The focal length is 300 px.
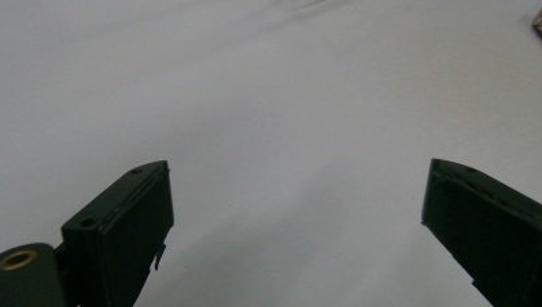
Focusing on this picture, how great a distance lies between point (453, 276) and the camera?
132mm

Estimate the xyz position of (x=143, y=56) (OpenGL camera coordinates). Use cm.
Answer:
(-8.7, 6.6, -20.2)

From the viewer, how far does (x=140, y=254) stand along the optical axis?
74 millimetres

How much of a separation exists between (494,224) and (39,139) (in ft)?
0.639

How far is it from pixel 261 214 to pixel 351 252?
45 millimetres

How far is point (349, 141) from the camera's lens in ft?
0.571

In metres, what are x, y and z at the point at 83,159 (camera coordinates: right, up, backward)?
(-0.096, -0.003, -0.149)

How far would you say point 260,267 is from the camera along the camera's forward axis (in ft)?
0.414

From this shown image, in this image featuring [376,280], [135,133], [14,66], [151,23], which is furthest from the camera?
[151,23]

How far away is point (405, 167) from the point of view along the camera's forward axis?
0.166m

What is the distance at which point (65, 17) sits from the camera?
220mm

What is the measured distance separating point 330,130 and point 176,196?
9.4 centimetres

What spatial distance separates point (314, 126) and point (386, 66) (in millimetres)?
88

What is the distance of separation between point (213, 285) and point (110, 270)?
0.217ft

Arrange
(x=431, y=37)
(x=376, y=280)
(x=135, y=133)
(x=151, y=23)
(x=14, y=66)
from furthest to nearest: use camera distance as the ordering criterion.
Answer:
(x=431, y=37)
(x=151, y=23)
(x=14, y=66)
(x=135, y=133)
(x=376, y=280)

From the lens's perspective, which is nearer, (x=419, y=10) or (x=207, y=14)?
(x=207, y=14)

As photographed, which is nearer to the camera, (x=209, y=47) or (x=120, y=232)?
(x=120, y=232)

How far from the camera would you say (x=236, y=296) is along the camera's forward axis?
0.388ft

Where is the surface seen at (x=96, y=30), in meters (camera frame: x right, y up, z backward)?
(-0.127, 0.089, -0.214)

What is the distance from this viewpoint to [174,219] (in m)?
0.135

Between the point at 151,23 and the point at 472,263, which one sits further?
the point at 151,23

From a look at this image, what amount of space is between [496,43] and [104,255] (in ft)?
1.060

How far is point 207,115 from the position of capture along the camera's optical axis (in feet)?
0.575
